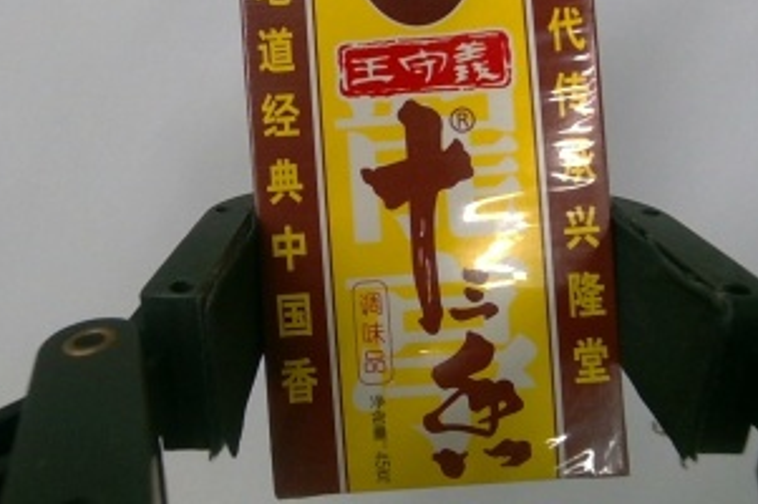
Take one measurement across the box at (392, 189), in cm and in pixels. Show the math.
Real size: about 5.2 cm
Opposite edges: (256, 198), (606, 176)
Apparent size = sqrt((606 - 256)^2 + (198 - 176)^2) = 351 px
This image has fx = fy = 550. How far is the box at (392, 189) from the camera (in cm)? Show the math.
Distance from the camera = focal length * real size / apparent size = 550 * 5.2 / 351 = 8.1 cm
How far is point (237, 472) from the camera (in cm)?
19.4
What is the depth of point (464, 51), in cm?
8.0
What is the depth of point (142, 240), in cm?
23.1
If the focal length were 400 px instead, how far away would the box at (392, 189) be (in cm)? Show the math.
Distance from the camera = focal length * real size / apparent size = 400 * 5.2 / 351 = 5.9 cm
